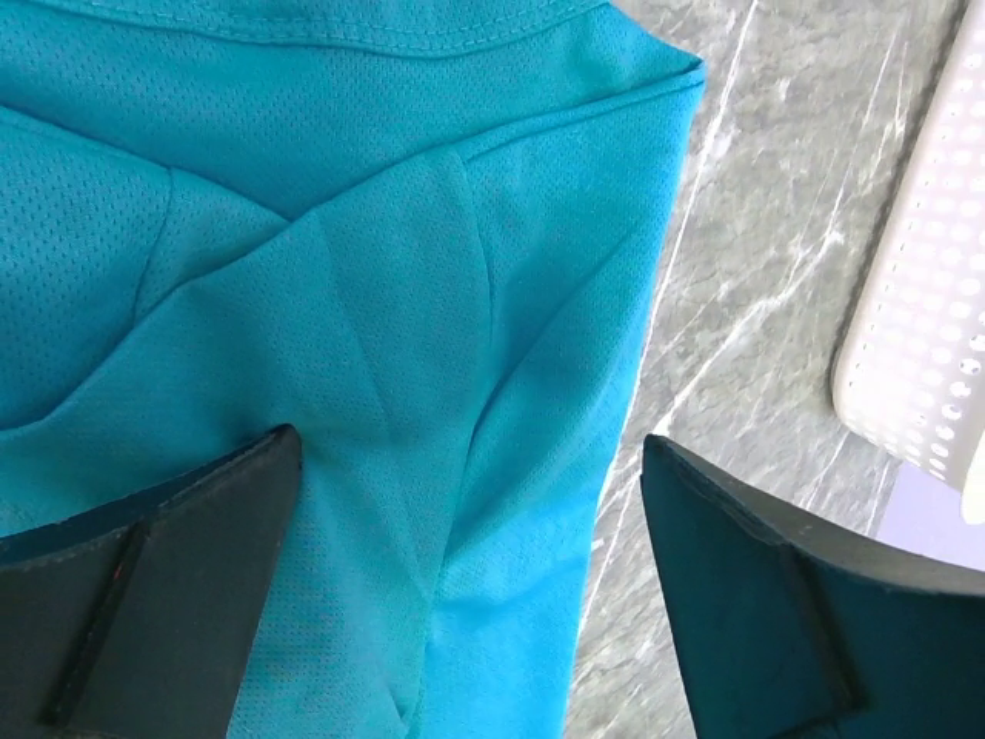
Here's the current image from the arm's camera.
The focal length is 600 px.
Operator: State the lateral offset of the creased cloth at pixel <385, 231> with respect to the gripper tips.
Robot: 0.8 inches left, roughly.
